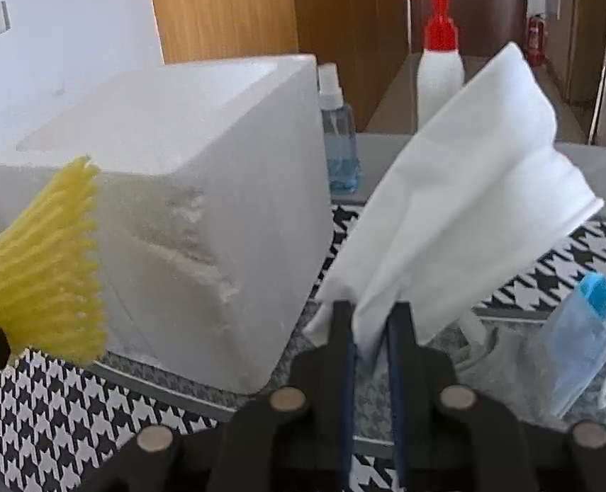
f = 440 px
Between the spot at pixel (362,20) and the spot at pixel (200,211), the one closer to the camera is the spot at pixel (200,211).
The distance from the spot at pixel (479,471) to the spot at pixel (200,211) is 15 centimeters.
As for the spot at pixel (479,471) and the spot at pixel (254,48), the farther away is the spot at pixel (254,48).
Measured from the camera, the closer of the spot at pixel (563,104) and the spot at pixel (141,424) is the spot at pixel (141,424).
